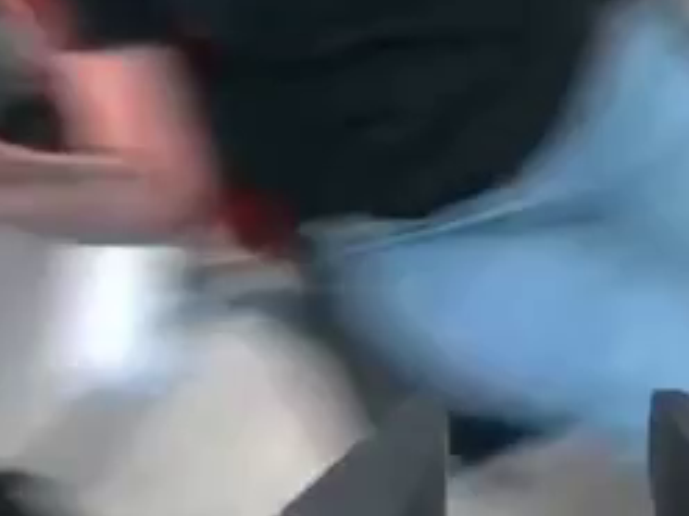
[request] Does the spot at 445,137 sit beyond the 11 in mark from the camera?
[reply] yes
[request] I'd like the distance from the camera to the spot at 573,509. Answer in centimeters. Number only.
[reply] 120.8
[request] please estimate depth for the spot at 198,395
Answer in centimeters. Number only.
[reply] 175.9
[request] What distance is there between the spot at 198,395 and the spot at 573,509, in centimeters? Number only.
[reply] 80.9
